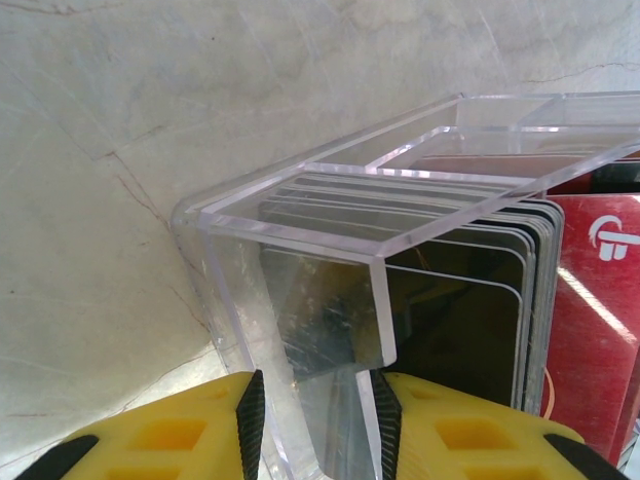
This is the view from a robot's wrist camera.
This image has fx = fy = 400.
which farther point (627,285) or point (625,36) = Point (625,36)
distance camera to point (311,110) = 9.7 centimetres
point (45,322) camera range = 7.8 centimetres
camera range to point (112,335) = 8.6 centimetres
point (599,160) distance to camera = 7.6 centimetres
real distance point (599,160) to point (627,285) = 2.8 centimetres
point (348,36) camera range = 9.7 centimetres
